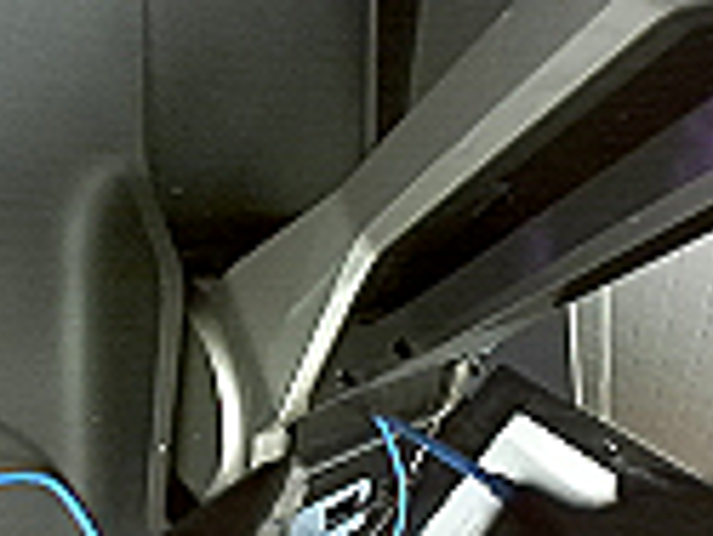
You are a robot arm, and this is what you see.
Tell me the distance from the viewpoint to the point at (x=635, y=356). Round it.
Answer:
roughly 150 cm
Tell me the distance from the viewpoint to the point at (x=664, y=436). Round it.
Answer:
roughly 169 cm
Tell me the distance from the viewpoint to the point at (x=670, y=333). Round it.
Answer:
roughly 133 cm
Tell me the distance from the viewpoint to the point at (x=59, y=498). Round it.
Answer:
roughly 27 cm
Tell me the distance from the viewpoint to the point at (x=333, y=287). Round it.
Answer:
roughly 21 cm
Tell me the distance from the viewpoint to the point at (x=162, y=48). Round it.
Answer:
roughly 28 cm
